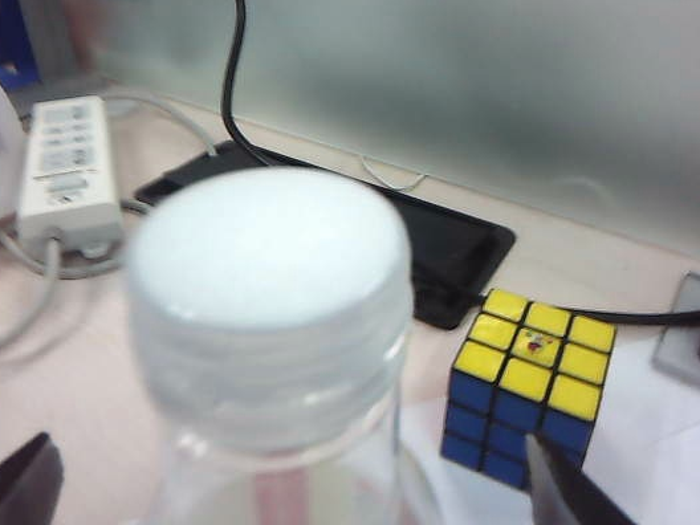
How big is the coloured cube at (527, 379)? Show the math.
Actual size: about 7.9 cm
Endpoints: (497, 479), (551, 306)
Size in the image = sqrt((551 - 497)^2 + (479 - 306)^2) = 181 px
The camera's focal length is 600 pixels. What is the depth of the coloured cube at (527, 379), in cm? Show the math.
Distance from the camera = focal length * actual size / size in the image = 600 * 7.9 / 181 = 26.2 cm
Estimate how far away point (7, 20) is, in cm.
58.7
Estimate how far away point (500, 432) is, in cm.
24.9
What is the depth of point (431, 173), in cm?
48.7
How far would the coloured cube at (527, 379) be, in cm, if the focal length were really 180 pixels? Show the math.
Distance from the camera = focal length * actual size / size in the image = 180 * 7.9 / 181 = 7.9 cm
